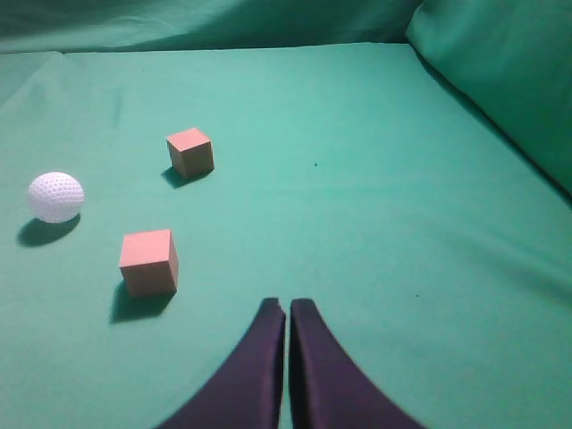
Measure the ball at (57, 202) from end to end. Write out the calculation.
Real size ≈ 3.7 cm
Edge pixels: (50, 172), (62, 222)
Size in pixels = √((62 - 50)² + (222 - 172)²) = 51 px
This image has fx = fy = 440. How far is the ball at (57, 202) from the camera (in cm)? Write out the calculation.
Depth = focal length · real size / size in pixels = 440 · 3.7 / 51 = 31.9 cm
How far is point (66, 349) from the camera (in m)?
0.25
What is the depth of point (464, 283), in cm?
26.9
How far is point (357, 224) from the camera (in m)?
0.31
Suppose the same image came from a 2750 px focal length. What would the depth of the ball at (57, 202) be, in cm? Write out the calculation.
Depth = focal length · real size / size in pixels = 2750 · 3.7 / 51 = 199.5 cm
